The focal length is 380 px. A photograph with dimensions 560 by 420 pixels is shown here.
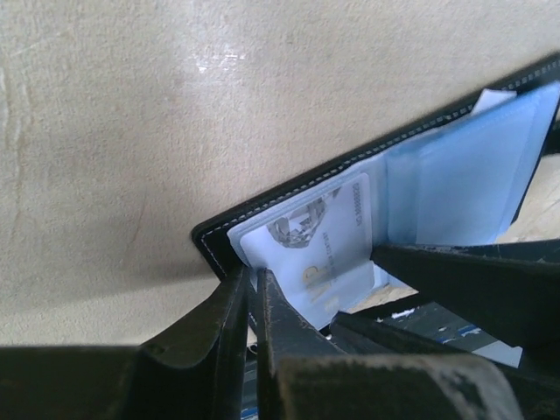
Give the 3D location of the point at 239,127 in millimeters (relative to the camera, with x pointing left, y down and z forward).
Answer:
(12, -24, 110)

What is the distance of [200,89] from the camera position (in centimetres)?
9.8

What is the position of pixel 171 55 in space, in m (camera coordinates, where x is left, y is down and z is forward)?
(0.026, -0.037, 0.090)

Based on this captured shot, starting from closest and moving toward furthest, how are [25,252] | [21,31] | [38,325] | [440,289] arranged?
[21,31], [25,252], [38,325], [440,289]

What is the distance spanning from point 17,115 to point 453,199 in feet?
0.518

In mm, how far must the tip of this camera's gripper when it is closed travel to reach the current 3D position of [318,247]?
29

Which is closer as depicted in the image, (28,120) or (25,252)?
(28,120)

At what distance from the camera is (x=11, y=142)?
87 mm

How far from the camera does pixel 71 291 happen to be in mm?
124

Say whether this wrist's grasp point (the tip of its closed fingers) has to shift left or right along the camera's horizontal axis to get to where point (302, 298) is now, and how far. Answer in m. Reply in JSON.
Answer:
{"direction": "right", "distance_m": 0.021}

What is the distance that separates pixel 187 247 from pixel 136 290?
0.026 metres

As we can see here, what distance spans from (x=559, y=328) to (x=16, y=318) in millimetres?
194

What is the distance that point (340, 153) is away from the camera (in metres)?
0.134

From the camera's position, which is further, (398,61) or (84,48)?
(398,61)

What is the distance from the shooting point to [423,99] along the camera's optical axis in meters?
0.133

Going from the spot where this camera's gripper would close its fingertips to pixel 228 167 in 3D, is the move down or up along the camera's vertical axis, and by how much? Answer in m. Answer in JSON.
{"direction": "up", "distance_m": 0.039}

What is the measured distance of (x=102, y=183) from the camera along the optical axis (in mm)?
104

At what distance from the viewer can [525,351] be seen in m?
0.159

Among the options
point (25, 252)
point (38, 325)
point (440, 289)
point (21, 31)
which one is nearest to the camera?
point (21, 31)

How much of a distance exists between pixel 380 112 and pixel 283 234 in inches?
2.17

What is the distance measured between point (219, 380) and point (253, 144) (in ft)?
0.232

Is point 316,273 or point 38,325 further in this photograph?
point 316,273

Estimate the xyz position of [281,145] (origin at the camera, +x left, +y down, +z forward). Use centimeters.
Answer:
(0.0, -2.1, 12.1)

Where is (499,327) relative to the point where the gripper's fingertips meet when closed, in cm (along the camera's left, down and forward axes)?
(-10.4, 2.4, 1.1)

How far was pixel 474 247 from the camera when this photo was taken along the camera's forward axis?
148mm

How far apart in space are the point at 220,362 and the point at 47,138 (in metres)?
0.068

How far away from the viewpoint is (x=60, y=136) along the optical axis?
91 millimetres
